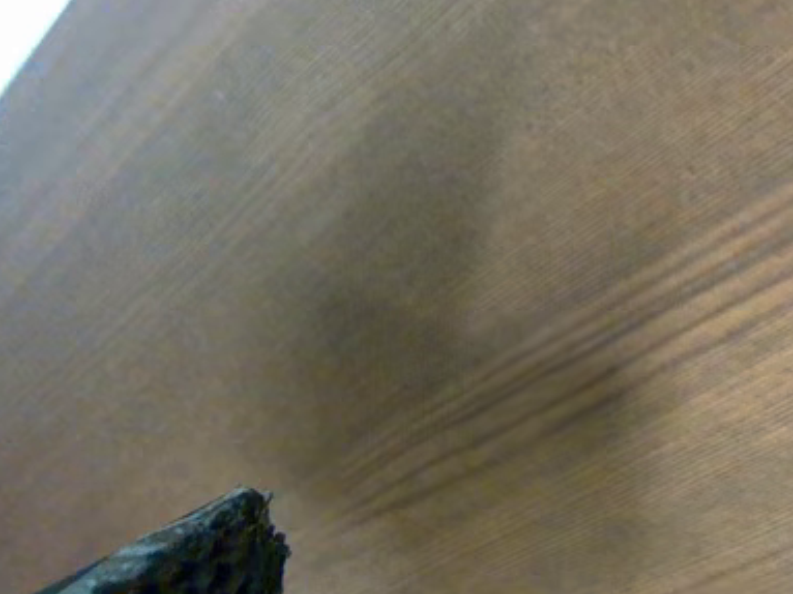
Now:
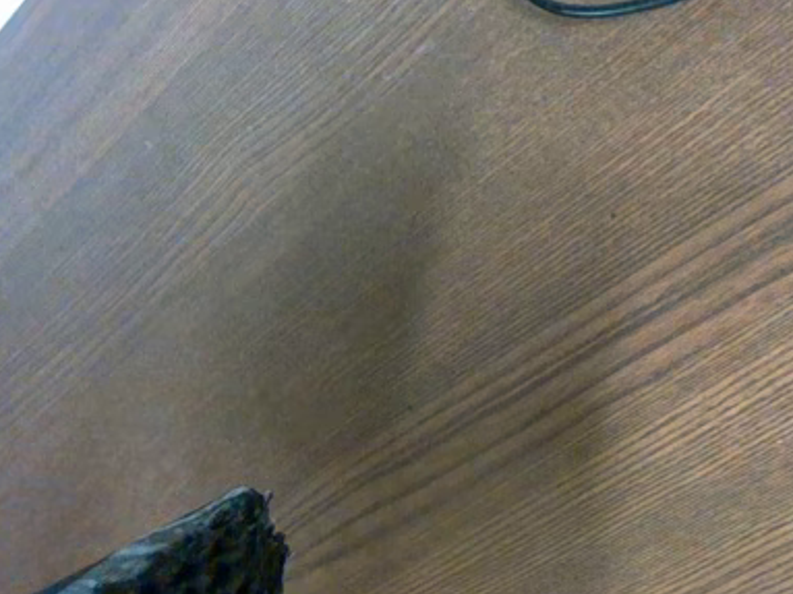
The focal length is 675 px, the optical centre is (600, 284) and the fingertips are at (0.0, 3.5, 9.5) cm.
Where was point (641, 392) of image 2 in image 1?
[711, 352]
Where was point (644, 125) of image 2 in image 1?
[724, 73]
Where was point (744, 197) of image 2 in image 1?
out of view
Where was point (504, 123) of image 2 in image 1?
[576, 71]
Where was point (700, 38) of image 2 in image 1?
out of view
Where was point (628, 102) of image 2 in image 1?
[708, 49]
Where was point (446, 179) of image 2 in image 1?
[515, 129]
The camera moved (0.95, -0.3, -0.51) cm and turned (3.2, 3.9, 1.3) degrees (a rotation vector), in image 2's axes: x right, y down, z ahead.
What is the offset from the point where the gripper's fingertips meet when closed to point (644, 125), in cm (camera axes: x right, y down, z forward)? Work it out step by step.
Match in image 1: (724, 73)
Lens distortion: small
Corrected for the turn = (724, 73) rotated by (-3.2, -3.9, -1.3) degrees = (671, 113)
Parallax in x = 671 - 644 = 27 px
Pixels from centre = 671 - 600 = 71 px
Depth = (focal length * move right - pixels from centre * move ahead) / parallax = (675 * 0.95 - 71 * (-0.51)) / 27 = (641.25 - (-36.21)) / 27 = 677.46 / 27 = 25.1 cm
Right of the camera = (x - centre x) * depth / focal length = (644 - 600) * 25.1 / 675 = 1.6 cm
Down from the camera = (y - centre y) * depth / focal length = (125 - 284) * 25.1 / 675 = -5.9 cm
From the fingertips = (right, down, depth) - fingertips = (1.6, -5.9, 25.1) - (0.0, 3.5, 9.5) = (1.6, -9.4, 15.6) cm
Between the fingers? no
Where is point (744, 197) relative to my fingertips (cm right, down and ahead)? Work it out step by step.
Match in image 1: out of view, so can't triangulate
Depth ≈ 22.8 cm
Right of the camera = (x - centre x) * depth / focal length = (744 - 600) * 22.8 / 675 = 4.9 cm
Down from the camera = (y - centre y) * depth / focal length = (197 - 284) * 22.8 / 675 = -2.9 cm
From the fingertips = (right, down, depth) - fingertips = (4.9, -2.9, 22.8) - (0.0, 3.5, 9.5) = (4.9, -6.4, 13.3) cm
Between the fingers? no
